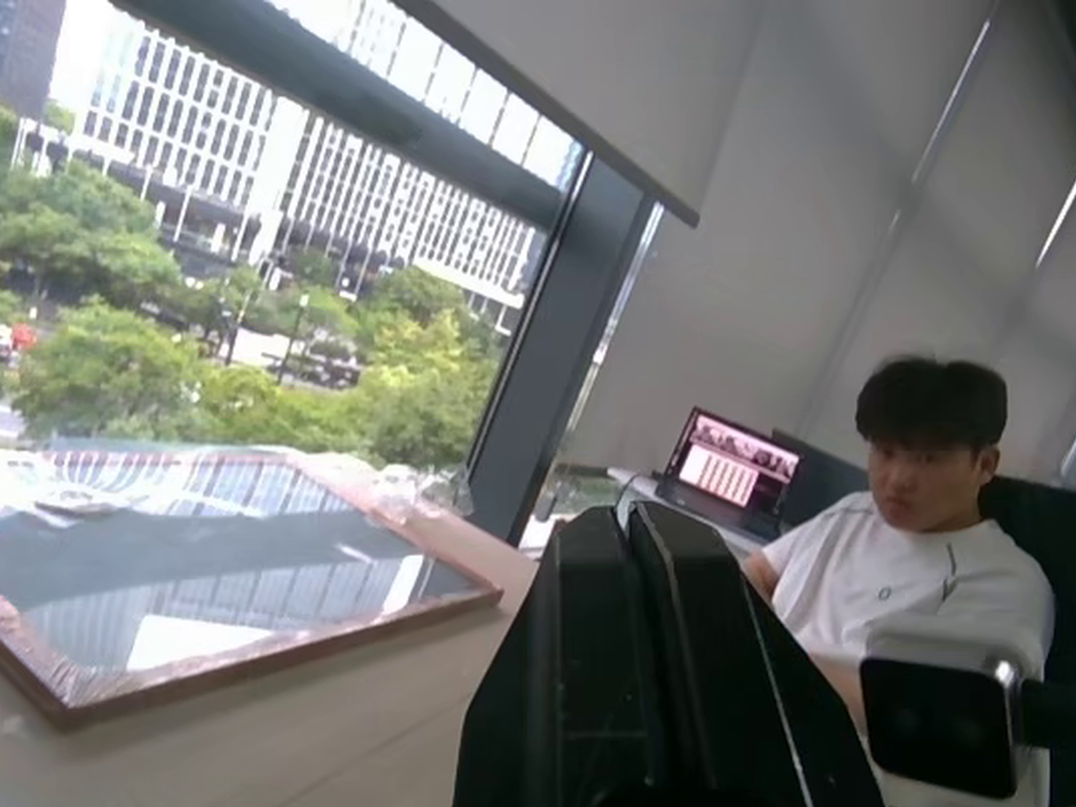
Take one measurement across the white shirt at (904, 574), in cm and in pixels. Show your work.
Real size ≈ 32.4 cm
Opposite edges: (779, 574), (1042, 574)
Size in the image = 1042 - 779 = 263 px
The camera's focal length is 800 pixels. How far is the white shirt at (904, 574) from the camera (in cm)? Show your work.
Depth = focal length × real size / size in the image = 800 × 32.4 / 263 = 98.6 cm
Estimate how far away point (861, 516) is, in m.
1.087
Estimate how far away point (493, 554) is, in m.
0.796
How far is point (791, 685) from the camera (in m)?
0.066
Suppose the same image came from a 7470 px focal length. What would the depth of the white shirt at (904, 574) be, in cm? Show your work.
Depth = focal length × real size / size in the image = 7470 × 32.4 / 263 = 920.3 cm
